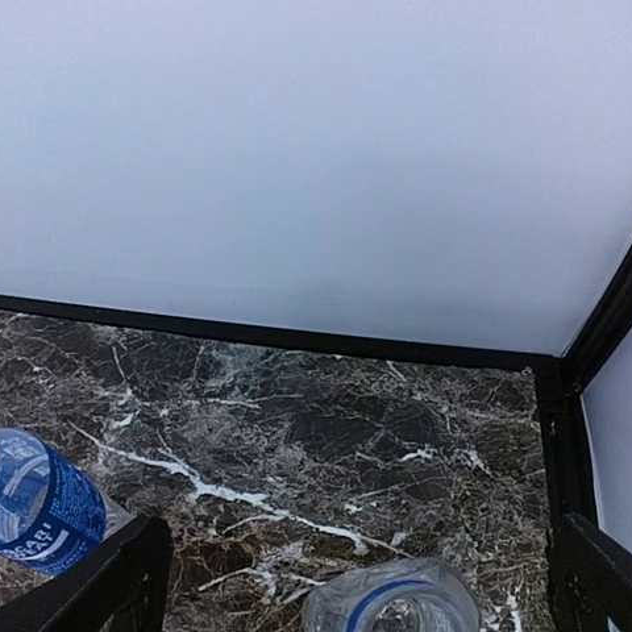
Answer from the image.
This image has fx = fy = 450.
Operator question: is the bottle at (25,503) on the right of the gripper?
a) Yes
b) No
=> b
